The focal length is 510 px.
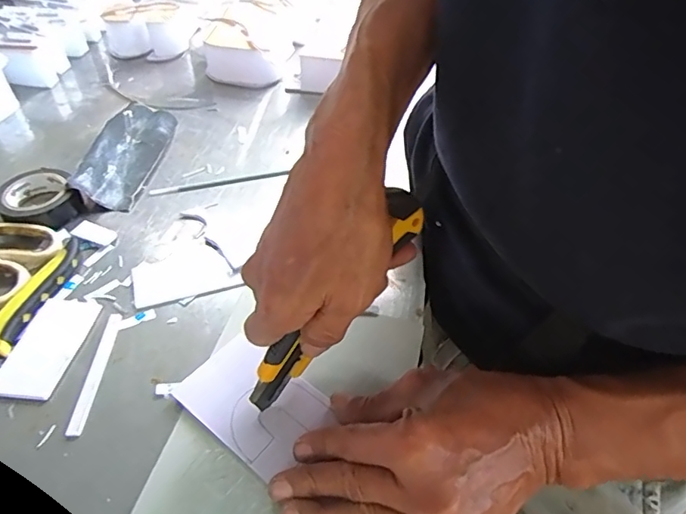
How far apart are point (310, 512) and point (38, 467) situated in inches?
6.36

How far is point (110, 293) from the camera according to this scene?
38.9 cm

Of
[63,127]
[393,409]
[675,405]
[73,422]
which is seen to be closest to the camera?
[675,405]

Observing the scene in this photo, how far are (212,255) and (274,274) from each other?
16.5 centimetres

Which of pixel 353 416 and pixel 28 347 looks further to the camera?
pixel 28 347

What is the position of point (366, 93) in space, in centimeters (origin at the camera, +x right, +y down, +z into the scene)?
(1.1, -7.8, 24.2)

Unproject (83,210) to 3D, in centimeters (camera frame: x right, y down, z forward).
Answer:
(-22.0, -4.0, 44.9)

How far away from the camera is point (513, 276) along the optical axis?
1.027ft

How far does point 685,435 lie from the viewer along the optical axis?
0.228m

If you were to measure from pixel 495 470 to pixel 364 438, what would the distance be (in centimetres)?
6.6

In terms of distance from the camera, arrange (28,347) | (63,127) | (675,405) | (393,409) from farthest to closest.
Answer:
(63,127), (28,347), (393,409), (675,405)

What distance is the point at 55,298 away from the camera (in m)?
0.383

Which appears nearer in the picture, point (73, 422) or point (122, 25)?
point (73, 422)

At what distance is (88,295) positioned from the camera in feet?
1.263

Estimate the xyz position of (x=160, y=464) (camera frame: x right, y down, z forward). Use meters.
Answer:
(-0.105, 0.121, 0.304)

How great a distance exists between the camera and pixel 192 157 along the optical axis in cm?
50.0

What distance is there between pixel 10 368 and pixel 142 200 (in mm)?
168

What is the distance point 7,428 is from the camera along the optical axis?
320 millimetres

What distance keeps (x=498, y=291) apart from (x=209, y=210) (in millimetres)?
254

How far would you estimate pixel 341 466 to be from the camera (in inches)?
10.75

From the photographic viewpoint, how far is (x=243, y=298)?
38.6 centimetres

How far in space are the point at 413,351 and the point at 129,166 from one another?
31.2cm
